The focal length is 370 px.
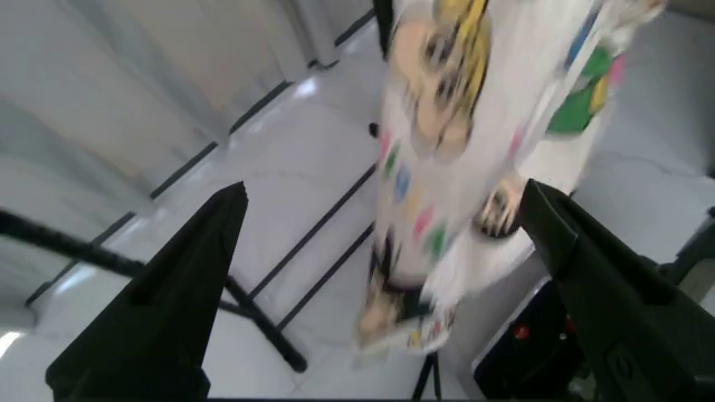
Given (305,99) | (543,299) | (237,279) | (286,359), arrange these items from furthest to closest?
(305,99) > (237,279) > (286,359) > (543,299)

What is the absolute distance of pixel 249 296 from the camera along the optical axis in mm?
1141

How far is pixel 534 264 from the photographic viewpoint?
0.751 m

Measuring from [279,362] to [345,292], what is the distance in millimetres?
272

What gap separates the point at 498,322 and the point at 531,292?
89mm

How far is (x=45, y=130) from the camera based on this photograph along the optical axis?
1.050 m

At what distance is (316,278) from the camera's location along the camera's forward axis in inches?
44.11

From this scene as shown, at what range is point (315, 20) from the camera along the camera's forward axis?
1.309 meters

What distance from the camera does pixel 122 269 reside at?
0.622m

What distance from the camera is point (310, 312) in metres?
1.079

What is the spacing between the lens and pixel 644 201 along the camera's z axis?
1.005 meters

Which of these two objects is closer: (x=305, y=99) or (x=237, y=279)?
(x=237, y=279)

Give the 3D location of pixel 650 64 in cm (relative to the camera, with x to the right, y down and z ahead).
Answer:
(99.0, -45.4, 119.4)

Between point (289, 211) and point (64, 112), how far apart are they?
2.393ft

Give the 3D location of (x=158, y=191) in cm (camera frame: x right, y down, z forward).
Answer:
(-75.6, -3.4, 138.9)

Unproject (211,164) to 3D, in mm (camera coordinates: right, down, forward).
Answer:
(-560, -140, 1422)

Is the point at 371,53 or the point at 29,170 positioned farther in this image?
the point at 371,53

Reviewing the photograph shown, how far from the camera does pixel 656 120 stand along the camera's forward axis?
1.105 metres

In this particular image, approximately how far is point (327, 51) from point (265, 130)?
398 mm

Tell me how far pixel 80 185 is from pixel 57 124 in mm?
204

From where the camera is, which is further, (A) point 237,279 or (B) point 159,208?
(B) point 159,208

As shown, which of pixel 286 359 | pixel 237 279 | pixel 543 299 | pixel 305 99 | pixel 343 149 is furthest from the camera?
pixel 305 99

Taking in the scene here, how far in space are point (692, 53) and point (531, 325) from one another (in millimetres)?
1164
